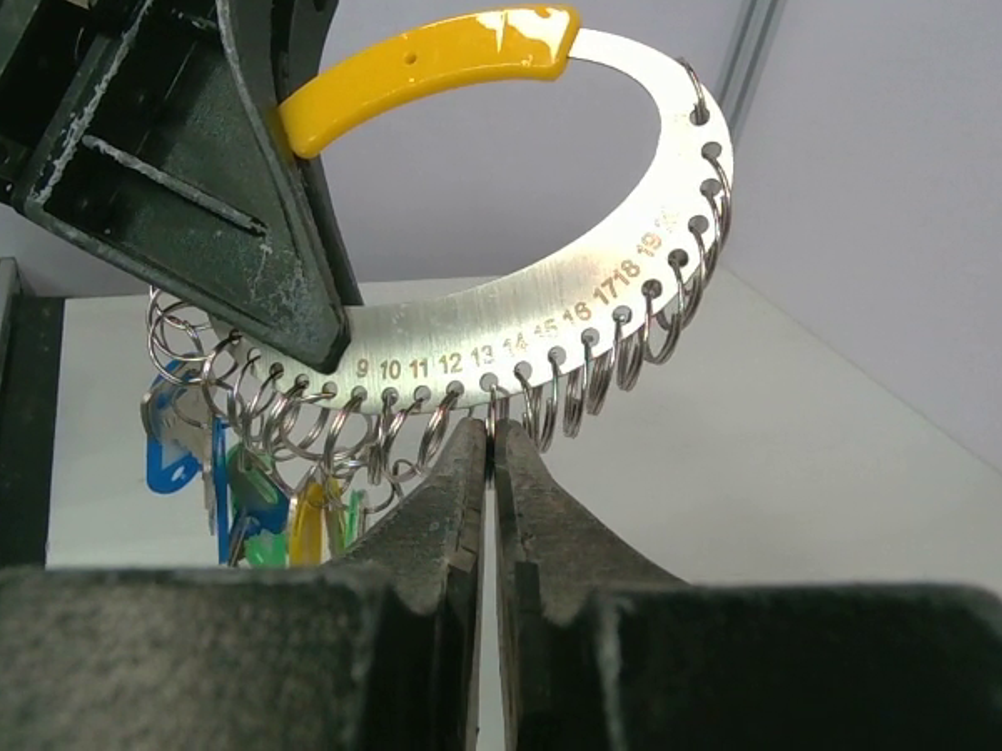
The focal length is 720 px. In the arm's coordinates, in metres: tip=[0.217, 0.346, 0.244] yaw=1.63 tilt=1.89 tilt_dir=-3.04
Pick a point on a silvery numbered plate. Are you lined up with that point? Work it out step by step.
Silvery numbered plate: pixel (588, 277)
Going straight down, the gripper lands at: (490, 433)
Gap right in the image ≈ 0.016 m
Gap up in the image ≈ 0.019 m
Image right, in the arm's axes = (cos(yaw), sin(yaw)) = (cos(1.63), sin(1.63)) = (-0.059, 0.998)
Image up, in the arm's axes = (-sin(yaw), cos(yaw)) = (-0.998, -0.059)
Move = gap right * image right + gap up * image up = 0.016 * (-0.059, 0.998) + 0.019 * (-0.998, -0.059) = (-0.020, 0.015) m
Goal = tip + move = (0.217, 0.346) + (-0.020, 0.015) = (0.197, 0.361) m
Length of the move = sqrt((-0.020)^2 + 0.015^2) = 0.025 m
Lined up (within 0.02 m)? 0.025 >= 0.02, so no
